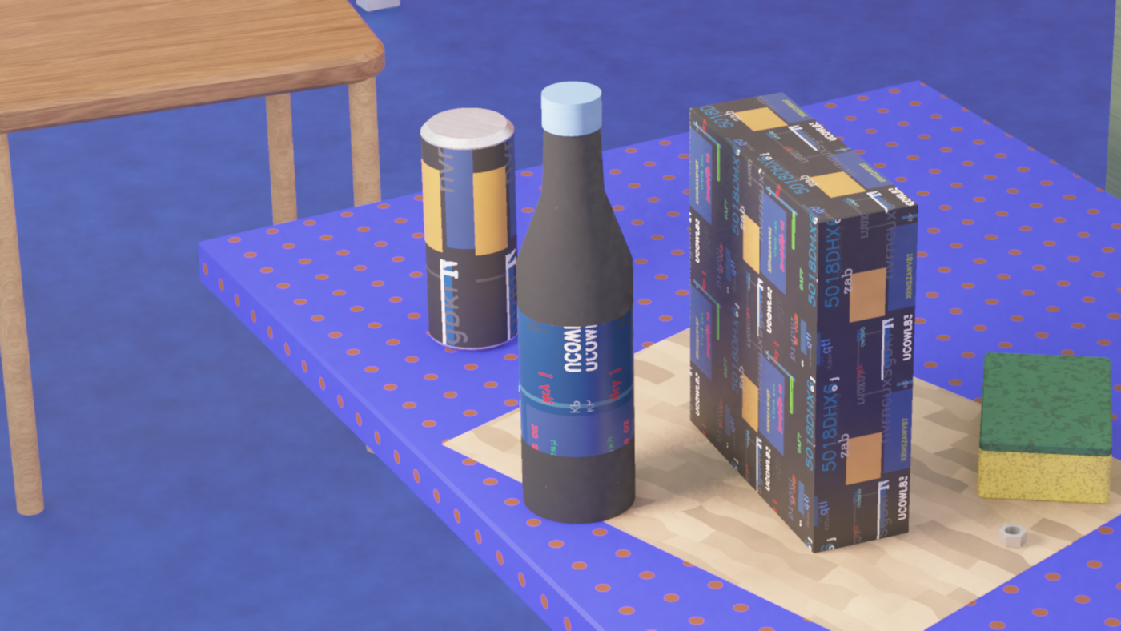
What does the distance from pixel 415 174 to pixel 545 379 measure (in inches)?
101.75

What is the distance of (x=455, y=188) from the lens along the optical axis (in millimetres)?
1899

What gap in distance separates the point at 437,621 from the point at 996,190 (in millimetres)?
1296

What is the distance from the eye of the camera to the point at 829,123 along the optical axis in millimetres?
2243

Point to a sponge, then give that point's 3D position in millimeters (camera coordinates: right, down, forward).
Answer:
(1046, 428), at (256, 60, 1776)

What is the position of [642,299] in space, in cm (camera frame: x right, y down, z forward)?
(4.9, -0.9, 200.7)

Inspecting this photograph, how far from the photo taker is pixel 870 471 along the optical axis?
5.655 feet

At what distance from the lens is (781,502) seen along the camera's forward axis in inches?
69.31

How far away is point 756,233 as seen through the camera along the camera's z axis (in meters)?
1.727

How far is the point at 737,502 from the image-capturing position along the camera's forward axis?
178.3cm

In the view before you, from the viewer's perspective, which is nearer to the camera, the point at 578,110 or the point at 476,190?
the point at 578,110

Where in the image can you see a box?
(802,319)

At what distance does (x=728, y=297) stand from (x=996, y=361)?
16.8 centimetres

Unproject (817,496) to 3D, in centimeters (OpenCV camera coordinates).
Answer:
(13.1, 9.2, 171.8)

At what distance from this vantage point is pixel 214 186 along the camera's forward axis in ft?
14.034

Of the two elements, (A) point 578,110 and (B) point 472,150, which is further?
(B) point 472,150

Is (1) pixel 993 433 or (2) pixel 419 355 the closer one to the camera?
(1) pixel 993 433

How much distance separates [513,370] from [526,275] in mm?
217

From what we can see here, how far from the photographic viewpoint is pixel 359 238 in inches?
82.41
